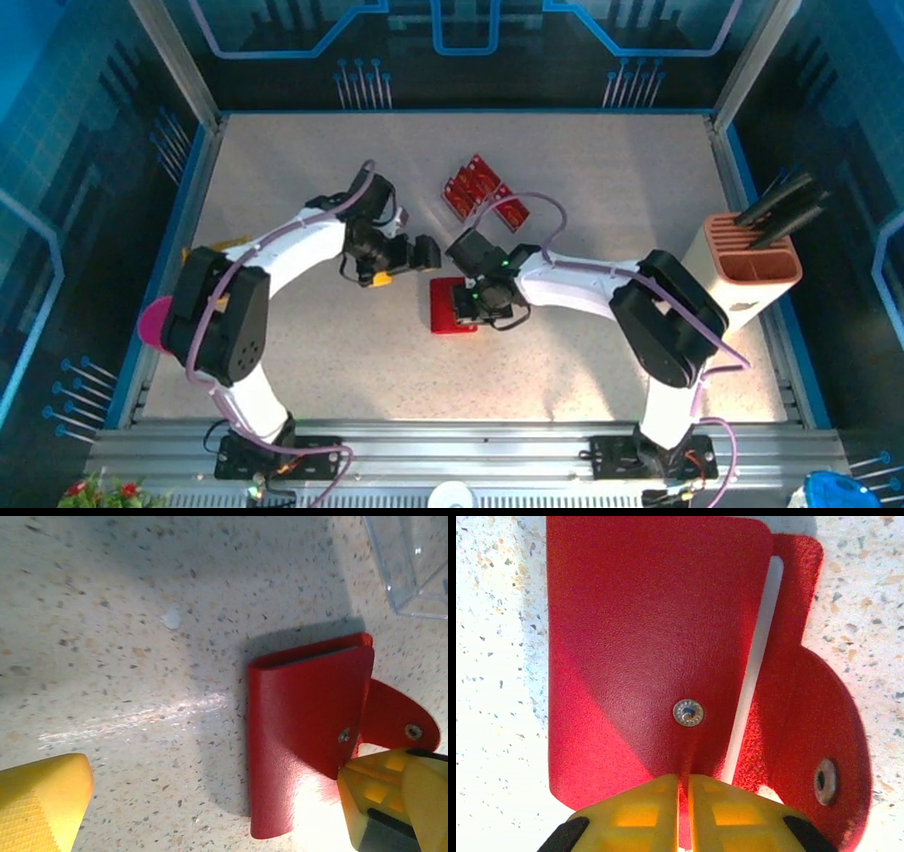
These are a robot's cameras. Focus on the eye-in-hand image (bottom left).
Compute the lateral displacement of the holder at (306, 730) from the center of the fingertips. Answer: Right: 3.1 cm.
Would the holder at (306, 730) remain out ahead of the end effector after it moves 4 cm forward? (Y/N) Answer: Y.
